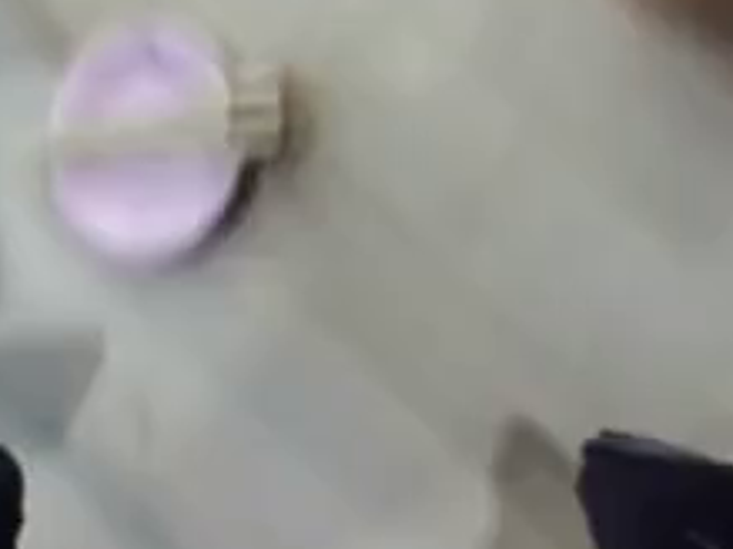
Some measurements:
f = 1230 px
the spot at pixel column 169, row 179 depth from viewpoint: 416 millimeters
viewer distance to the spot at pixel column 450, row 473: 381 millimeters
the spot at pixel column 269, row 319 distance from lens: 407 millimeters
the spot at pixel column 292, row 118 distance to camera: 405 millimeters
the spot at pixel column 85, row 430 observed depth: 436 millimeters
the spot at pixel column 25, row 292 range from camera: 447 millimeters
